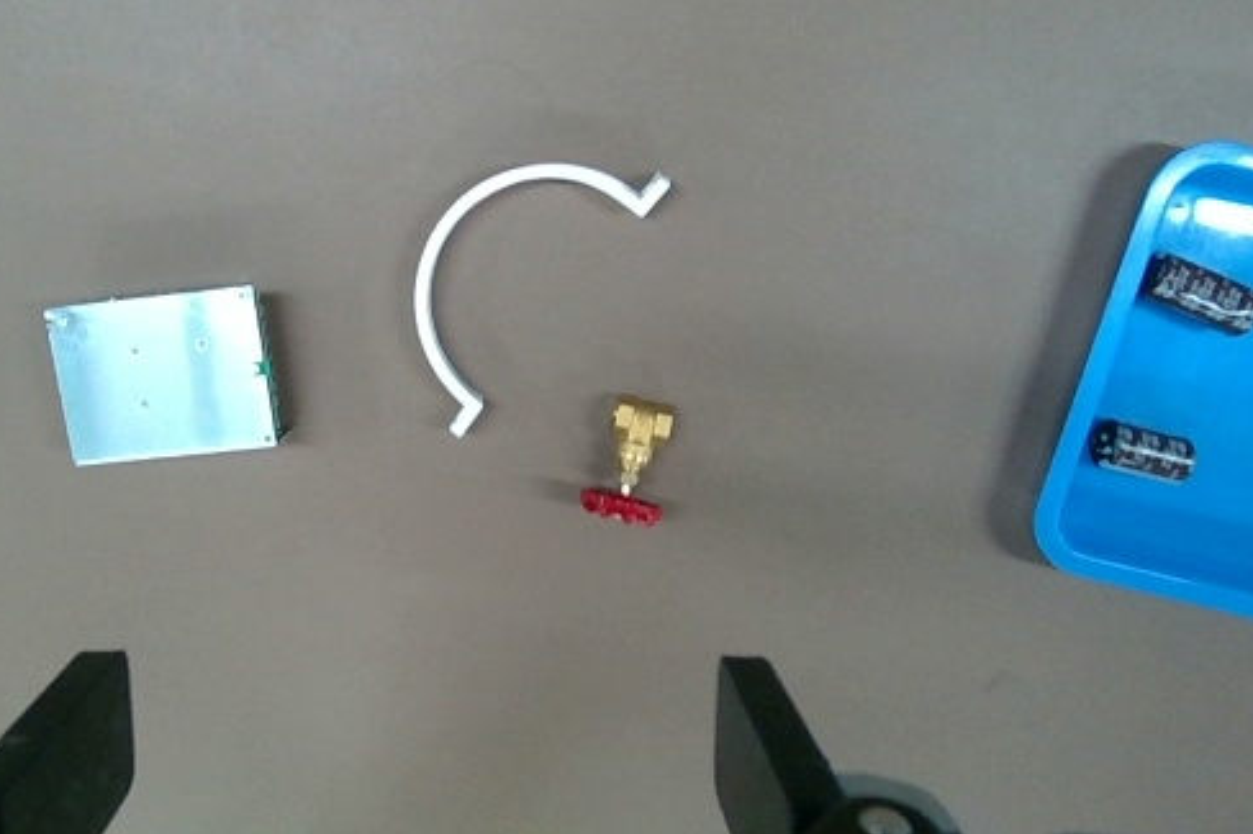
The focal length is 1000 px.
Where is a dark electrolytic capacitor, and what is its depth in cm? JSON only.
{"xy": [1120, 445], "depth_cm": 58.6}
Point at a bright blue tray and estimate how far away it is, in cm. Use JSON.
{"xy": [1210, 540], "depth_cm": 61.6}
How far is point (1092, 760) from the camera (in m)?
0.648
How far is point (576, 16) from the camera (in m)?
0.587
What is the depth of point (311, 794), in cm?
68.2
